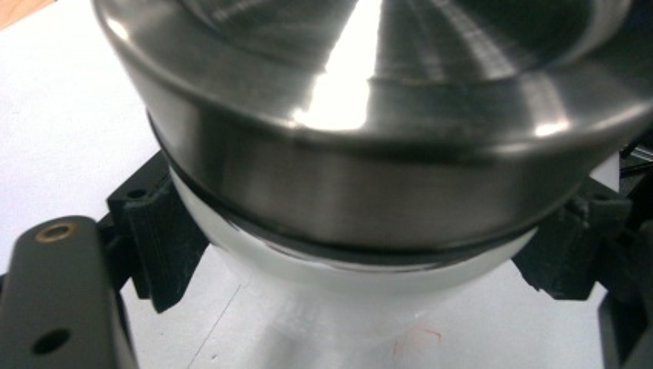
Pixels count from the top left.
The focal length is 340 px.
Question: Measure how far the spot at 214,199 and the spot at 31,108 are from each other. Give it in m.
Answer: 0.267

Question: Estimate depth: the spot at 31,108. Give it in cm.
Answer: 24.1

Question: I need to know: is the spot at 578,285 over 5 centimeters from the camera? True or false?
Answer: true

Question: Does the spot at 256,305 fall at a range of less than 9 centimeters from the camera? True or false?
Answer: false

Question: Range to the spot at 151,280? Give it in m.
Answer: 0.078

